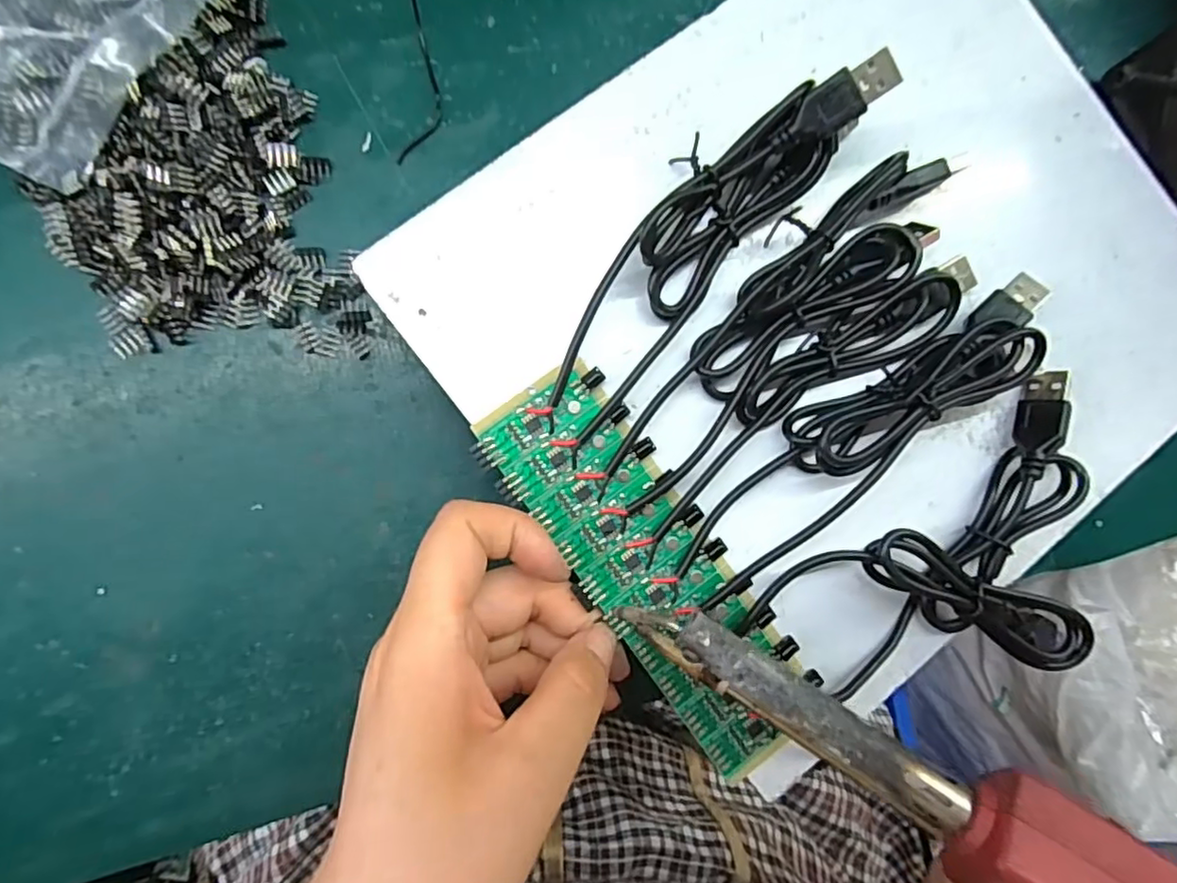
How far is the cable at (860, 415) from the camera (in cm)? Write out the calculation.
Edge pixels: (680, 564), (1047, 294)
True size ≈ 14.6 cm
Size in the image = √((1047 − 680)² + (564 − 294)²) = 456 px
Focal length ≈ 630 px
Distance = focal length × true size / size in the image = 630 × 14.6 / 456 = 20.2 cm
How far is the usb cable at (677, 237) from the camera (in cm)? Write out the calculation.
Edge pixels: (870, 56), (556, 406)
True size ≈ 14.5 cm
Size in the image = √((870 − 556)² + (406 − 56)²) = 470 px
Distance = focal length × true size / size in the image = 630 × 14.5 / 470 = 19.4 cm
